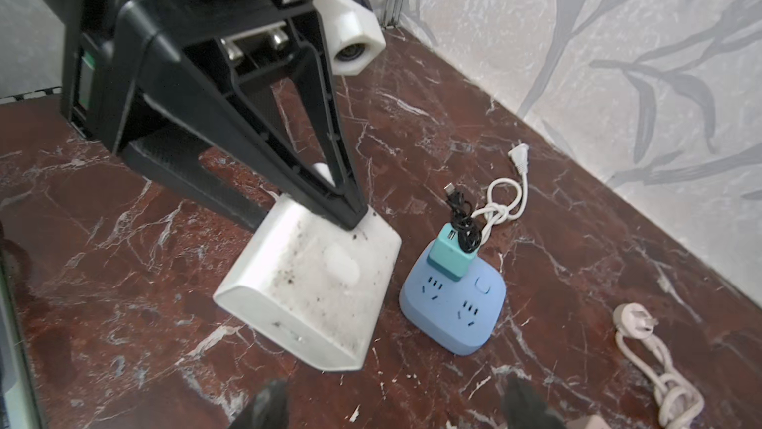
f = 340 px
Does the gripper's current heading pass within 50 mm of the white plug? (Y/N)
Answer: Y
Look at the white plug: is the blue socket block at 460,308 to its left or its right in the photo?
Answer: right
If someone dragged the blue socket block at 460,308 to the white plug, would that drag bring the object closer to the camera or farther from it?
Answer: closer
